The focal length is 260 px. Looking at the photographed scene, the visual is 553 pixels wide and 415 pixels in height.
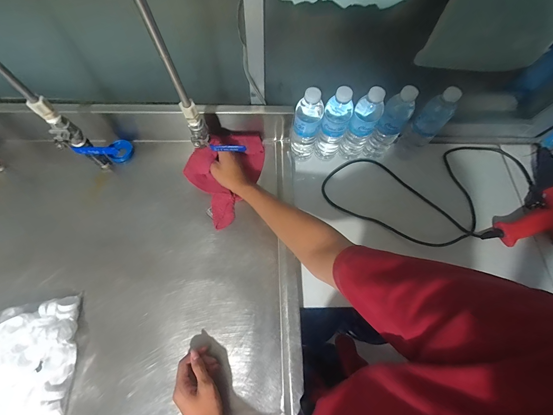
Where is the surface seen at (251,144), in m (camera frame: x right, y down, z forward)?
(-0.061, -0.149, 0.627)

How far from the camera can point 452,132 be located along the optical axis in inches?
28.20

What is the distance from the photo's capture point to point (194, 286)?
52.9cm

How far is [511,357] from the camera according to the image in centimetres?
16.8

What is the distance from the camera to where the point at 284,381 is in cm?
47.3

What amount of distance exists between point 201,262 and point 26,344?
31.4cm

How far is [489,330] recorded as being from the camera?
186mm

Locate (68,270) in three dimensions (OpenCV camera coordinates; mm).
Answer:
(-416, 126, 527)

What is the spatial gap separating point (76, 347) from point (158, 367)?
0.502ft

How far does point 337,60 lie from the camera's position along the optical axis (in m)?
0.643

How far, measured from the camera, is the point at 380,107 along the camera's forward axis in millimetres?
548

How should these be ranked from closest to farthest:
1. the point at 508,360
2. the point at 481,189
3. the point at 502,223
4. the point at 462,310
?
the point at 508,360
the point at 462,310
the point at 502,223
the point at 481,189

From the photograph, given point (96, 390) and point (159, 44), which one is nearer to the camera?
point (159, 44)

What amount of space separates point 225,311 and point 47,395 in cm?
30.9

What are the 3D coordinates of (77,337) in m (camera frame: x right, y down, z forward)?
(-0.370, 0.241, 0.489)

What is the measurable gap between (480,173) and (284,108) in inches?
21.79

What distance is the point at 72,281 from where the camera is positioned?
20.33 inches

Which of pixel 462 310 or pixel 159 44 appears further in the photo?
pixel 159 44

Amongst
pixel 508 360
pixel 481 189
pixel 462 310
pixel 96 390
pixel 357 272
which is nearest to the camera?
pixel 508 360

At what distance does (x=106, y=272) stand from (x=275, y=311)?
13.71 inches

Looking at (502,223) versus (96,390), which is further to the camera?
(502,223)

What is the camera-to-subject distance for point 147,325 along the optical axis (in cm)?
51.2

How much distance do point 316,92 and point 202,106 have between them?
0.243 m
